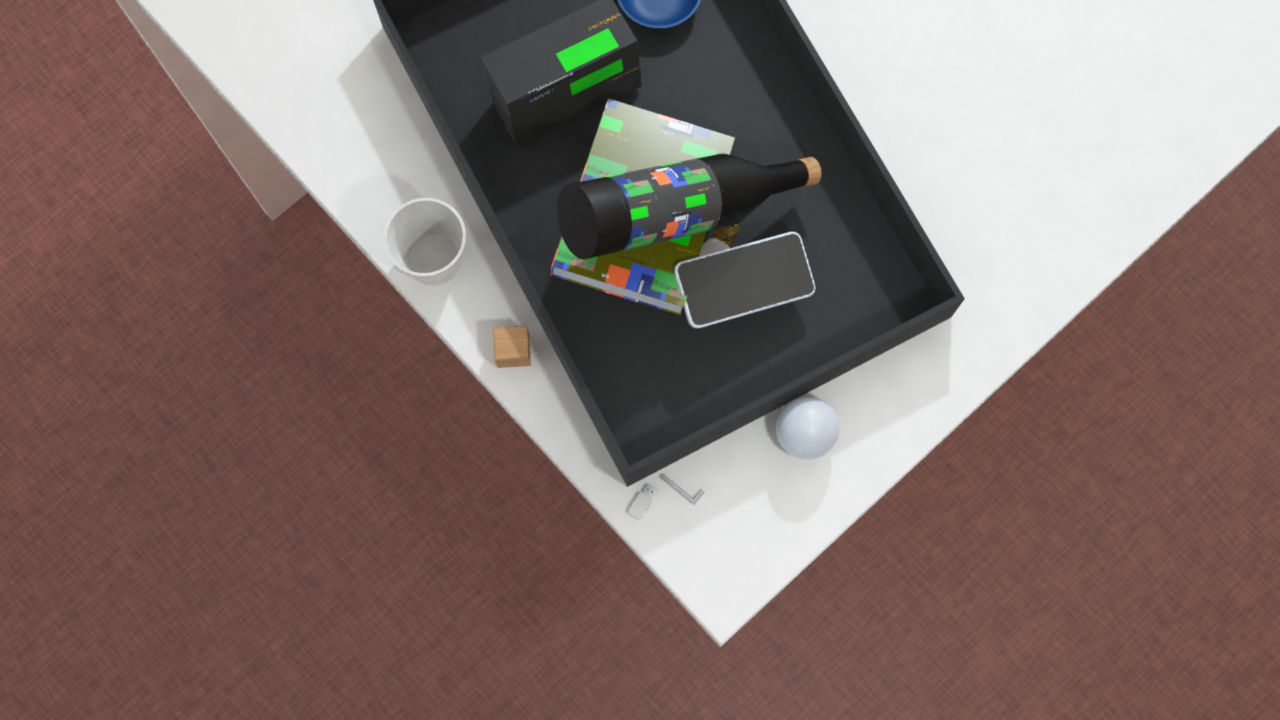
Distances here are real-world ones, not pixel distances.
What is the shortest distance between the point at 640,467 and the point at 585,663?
1007 millimetres

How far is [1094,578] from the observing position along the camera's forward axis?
101.53 inches

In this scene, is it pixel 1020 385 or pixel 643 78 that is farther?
pixel 1020 385

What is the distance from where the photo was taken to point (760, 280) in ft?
5.514

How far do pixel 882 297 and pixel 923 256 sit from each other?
2.67 inches

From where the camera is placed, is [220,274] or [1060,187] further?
[220,274]

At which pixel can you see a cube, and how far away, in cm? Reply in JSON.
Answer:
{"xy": [512, 346], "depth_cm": 168.7}

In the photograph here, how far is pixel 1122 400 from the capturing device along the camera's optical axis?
2649 millimetres

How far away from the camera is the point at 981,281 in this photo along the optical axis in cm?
174.2

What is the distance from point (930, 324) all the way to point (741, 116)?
1.044ft

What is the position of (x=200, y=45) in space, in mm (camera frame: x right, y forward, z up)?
(-501, 1808, 358)

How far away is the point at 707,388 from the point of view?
67.34 inches

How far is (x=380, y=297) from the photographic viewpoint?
2691mm

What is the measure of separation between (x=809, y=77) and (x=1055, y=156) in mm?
289

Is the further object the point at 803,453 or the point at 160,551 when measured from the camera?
the point at 160,551

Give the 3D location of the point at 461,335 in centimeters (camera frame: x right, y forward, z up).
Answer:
(-19.4, 172.8, 2.7)

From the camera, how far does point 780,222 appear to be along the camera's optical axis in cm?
175.5

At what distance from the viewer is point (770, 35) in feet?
5.931

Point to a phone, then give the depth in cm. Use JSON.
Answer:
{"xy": [744, 279], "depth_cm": 167.6}
